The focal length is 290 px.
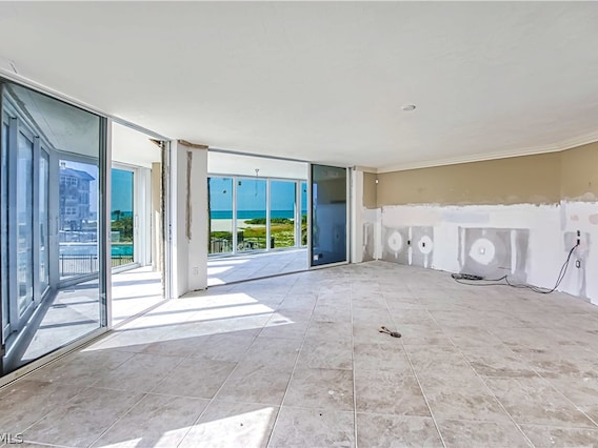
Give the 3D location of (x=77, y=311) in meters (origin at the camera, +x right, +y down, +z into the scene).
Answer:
(-2.20, 0.87, 2.79)

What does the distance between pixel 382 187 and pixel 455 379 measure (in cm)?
571

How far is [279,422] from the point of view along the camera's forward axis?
1.76m

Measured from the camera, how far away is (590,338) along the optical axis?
10.1ft

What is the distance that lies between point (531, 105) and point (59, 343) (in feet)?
16.6

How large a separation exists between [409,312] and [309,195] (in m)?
3.34

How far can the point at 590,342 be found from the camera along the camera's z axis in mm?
2982

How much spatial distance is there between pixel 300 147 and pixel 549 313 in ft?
13.3

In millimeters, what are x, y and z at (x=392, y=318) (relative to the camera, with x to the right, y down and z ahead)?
(1112, 1137, 3581)

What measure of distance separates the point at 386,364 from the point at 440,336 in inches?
36.6

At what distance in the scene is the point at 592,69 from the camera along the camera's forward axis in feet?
7.48

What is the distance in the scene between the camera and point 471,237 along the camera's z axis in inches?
234

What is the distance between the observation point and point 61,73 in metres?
2.11

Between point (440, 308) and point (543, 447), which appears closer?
point (543, 447)

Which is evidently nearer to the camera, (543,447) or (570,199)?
(543,447)

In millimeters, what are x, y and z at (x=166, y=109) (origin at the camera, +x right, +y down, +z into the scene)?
(-1377, -1184, 2963)

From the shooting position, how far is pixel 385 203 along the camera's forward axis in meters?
7.44

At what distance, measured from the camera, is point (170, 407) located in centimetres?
186

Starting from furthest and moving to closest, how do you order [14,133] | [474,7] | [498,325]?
1. [498,325]
2. [14,133]
3. [474,7]

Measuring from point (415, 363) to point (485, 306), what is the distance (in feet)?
7.12

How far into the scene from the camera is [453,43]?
1.86 m

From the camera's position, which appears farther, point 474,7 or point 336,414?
point 336,414

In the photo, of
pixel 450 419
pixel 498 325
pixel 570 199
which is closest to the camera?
pixel 450 419
